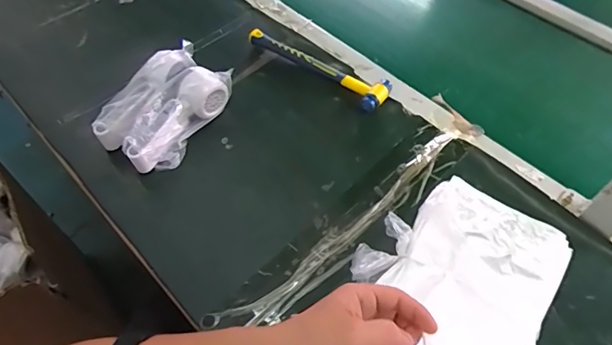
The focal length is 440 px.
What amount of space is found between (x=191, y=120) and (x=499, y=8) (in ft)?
1.959

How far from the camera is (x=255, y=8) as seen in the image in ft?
2.544

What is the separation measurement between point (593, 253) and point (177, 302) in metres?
0.470

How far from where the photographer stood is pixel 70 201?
57.52 inches

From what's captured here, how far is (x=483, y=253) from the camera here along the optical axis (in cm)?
45.2

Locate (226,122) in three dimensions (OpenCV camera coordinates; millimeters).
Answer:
(-114, -72, 636)

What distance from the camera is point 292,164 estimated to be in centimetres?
60.0

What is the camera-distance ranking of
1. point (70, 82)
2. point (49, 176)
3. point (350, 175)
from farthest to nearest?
1. point (49, 176)
2. point (70, 82)
3. point (350, 175)

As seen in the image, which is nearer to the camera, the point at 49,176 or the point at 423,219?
the point at 423,219

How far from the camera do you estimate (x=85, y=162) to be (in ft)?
1.954

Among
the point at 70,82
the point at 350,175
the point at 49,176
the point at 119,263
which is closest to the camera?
the point at 350,175

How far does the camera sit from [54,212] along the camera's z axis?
1.446 metres

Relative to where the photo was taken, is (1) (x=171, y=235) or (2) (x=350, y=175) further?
(2) (x=350, y=175)

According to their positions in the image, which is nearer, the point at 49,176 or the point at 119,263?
the point at 119,263

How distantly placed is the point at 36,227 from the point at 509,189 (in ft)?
3.185

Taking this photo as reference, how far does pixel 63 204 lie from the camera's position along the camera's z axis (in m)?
1.455

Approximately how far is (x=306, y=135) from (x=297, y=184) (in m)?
0.079

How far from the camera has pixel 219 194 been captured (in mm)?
572

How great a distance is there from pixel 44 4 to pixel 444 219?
0.796m

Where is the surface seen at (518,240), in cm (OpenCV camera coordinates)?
(22.0, 7.1, 45.8)

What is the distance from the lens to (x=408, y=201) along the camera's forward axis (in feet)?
1.806

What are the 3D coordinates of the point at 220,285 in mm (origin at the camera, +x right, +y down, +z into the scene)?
(-97, 127, 498)

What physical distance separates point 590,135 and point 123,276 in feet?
3.918
